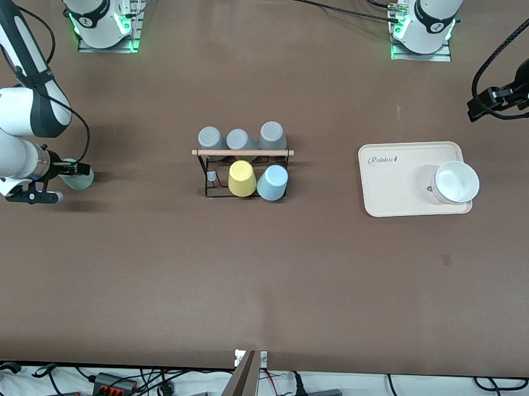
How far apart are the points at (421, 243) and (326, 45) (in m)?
0.696
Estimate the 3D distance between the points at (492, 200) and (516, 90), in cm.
63.0
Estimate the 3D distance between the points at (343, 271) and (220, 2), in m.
0.970
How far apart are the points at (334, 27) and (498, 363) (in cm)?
108.6
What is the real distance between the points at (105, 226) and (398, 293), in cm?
81.9
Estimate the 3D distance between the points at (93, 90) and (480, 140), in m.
1.206
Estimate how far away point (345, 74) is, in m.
1.237
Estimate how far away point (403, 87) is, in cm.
121.5
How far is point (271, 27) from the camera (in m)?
1.287
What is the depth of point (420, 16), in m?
1.149
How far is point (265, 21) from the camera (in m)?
1.297
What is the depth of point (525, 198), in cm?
110.5
